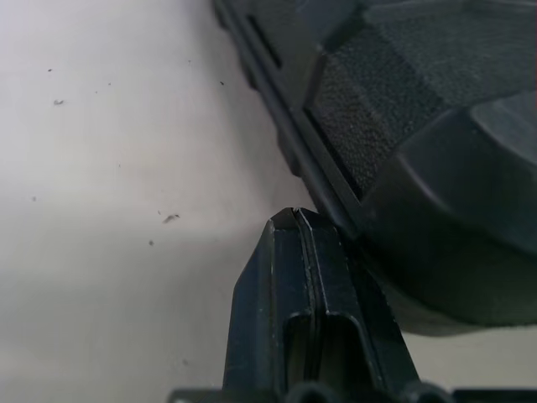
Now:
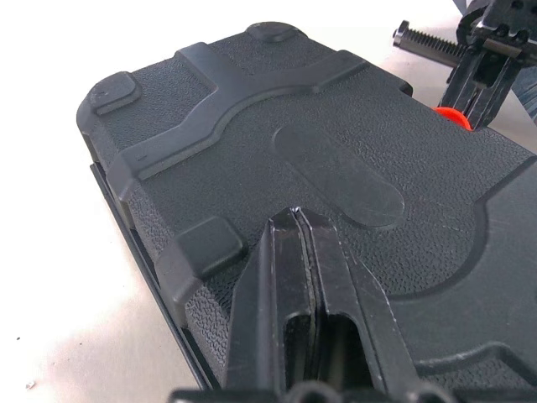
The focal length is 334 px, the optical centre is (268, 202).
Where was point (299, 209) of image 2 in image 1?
moved
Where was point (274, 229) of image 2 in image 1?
on the gripper
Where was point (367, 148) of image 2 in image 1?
out of view
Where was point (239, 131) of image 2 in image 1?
out of view
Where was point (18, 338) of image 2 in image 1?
[50, 71]
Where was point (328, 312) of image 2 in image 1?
on the gripper
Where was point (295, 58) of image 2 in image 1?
out of view
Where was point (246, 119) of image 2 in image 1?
out of view
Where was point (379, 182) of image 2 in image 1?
out of view
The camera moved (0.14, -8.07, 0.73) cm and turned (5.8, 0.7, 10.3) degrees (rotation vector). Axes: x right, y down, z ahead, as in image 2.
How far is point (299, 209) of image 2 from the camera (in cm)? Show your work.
Same point in image 1: it moved, so can't triangulate
Depth ≈ 9.8 cm
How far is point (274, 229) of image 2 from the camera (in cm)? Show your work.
Same point in image 1: it moves with the camera, so can't triangulate
Depth ≈ 8.4 cm
